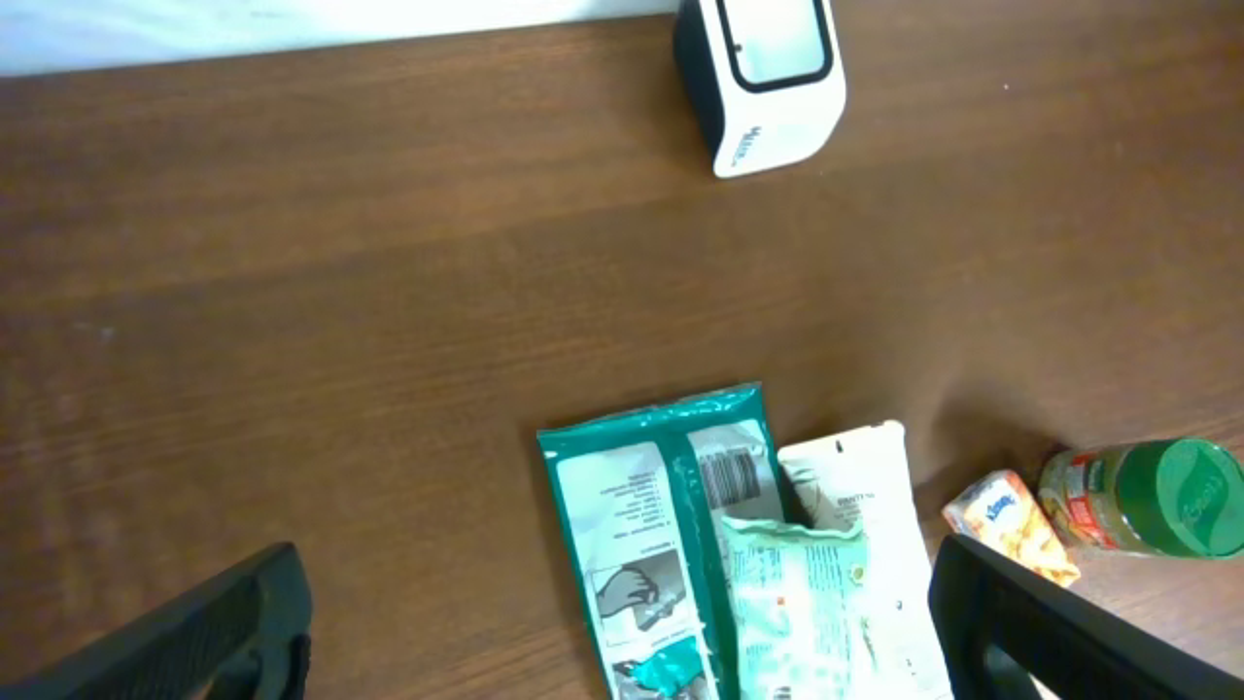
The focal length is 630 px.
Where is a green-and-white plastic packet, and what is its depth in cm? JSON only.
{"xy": [663, 467], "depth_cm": 36.5}
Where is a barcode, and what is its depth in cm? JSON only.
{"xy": [727, 467], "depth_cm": 37.6}
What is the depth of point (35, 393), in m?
0.33
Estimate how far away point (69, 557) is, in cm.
31.6
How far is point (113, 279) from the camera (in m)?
0.35
